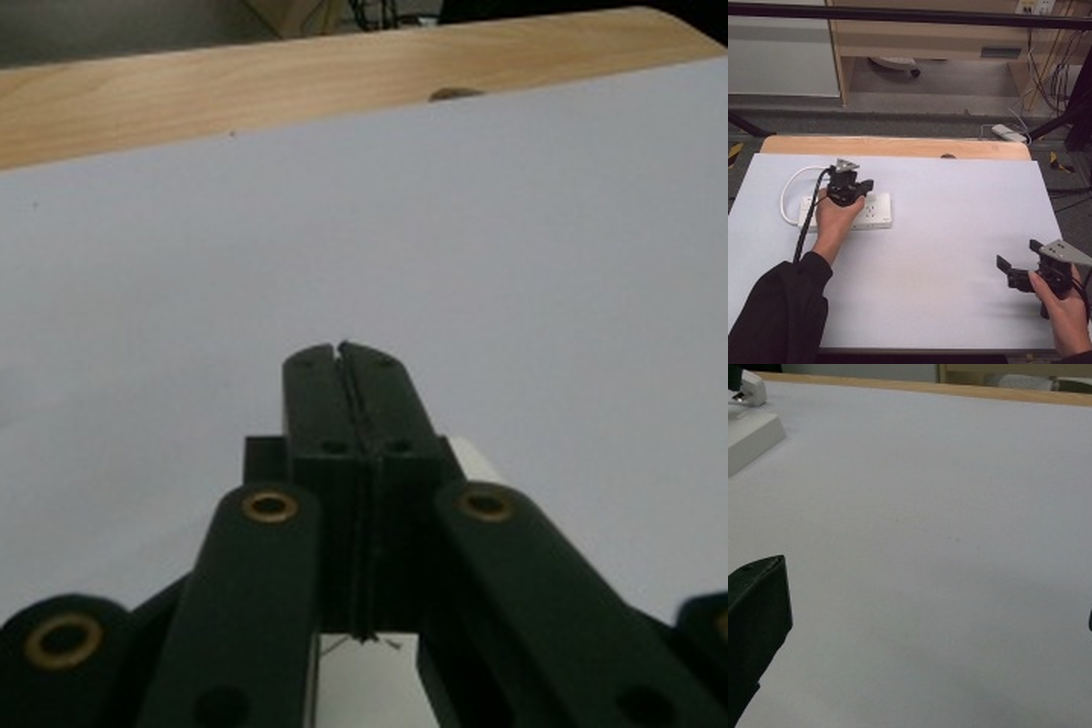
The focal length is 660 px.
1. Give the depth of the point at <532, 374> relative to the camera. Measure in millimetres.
Roughly 203 mm from the viewpoint.
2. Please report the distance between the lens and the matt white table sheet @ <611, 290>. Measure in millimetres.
Maybe 239 mm.
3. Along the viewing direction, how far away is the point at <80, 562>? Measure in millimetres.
Depth: 131 mm.
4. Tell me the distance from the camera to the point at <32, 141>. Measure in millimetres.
241 mm, roughly.
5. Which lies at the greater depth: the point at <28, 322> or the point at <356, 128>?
The point at <356, 128> is the more distant one.
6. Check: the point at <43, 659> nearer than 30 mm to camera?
No
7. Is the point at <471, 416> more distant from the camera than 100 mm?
Yes
